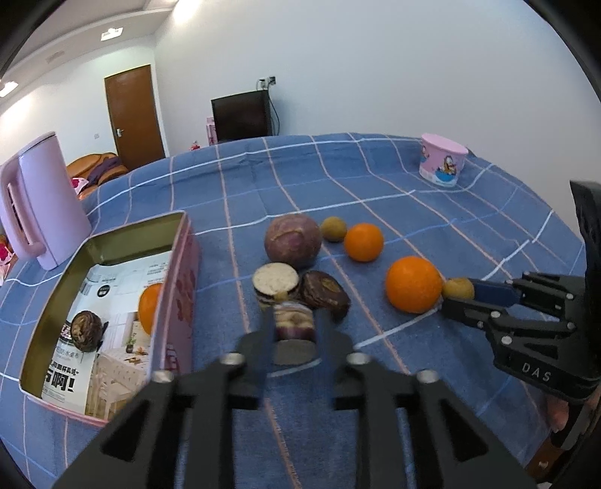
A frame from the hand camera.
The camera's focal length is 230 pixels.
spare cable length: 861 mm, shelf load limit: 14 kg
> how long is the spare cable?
861 mm
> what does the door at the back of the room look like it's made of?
brown wood
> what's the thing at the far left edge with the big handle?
a light purple pitcher or kettle
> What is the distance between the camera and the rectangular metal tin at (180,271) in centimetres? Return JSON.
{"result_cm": 16.0}
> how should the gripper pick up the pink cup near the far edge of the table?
Close gently around its sides so the thin wall doesn't get crushed.
